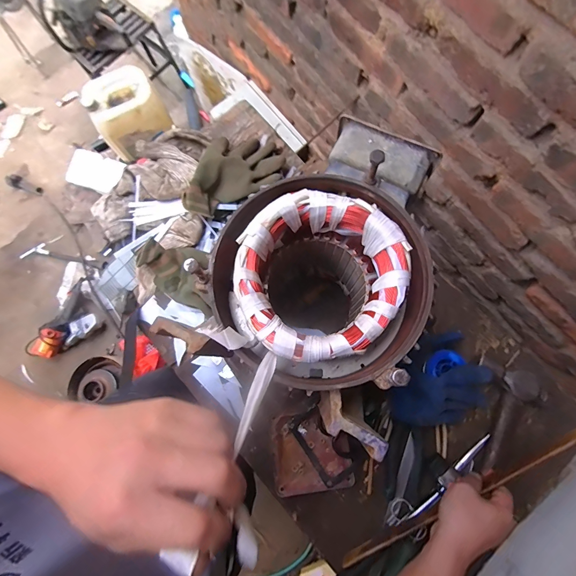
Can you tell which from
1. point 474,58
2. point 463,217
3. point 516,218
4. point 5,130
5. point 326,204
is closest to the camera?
point 326,204

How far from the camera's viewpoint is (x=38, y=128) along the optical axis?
178.6 cm

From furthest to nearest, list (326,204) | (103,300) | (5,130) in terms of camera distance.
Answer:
(5,130) > (103,300) > (326,204)

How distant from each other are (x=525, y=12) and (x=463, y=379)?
488 mm

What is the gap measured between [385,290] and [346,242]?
0.320ft

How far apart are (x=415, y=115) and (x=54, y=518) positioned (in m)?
0.791

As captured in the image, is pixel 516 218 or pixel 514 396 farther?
pixel 516 218

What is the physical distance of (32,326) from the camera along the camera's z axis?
1429 millimetres

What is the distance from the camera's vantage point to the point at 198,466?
191mm

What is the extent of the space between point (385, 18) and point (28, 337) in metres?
1.730

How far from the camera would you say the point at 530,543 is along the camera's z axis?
538 millimetres

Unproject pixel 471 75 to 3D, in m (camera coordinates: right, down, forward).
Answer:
(0.290, -0.336, 0.506)

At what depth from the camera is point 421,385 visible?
493 mm

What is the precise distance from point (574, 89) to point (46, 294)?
1.829 metres

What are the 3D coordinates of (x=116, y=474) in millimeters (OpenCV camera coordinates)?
(-98, 107, 183)

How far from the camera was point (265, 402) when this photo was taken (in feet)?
1.776

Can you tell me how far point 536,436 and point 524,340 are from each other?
37.3cm

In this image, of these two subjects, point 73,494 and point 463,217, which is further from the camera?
point 463,217

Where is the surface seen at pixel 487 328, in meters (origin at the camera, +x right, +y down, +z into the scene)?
(0.350, 0.071, 0.561)

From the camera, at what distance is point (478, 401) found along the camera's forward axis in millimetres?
502

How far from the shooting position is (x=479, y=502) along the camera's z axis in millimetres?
379

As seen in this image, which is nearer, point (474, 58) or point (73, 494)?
point (73, 494)

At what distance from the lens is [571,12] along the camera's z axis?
1.195 feet
